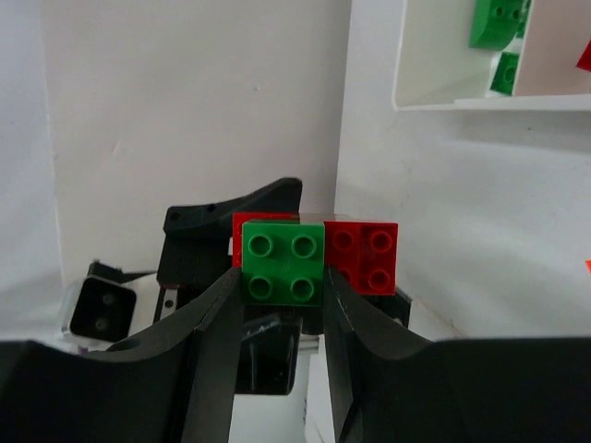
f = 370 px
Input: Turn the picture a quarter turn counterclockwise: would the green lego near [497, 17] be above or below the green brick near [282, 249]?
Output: above
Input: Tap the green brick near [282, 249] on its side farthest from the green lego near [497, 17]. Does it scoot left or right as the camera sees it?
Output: right
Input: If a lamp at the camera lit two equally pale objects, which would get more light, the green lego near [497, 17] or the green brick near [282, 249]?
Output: the green brick
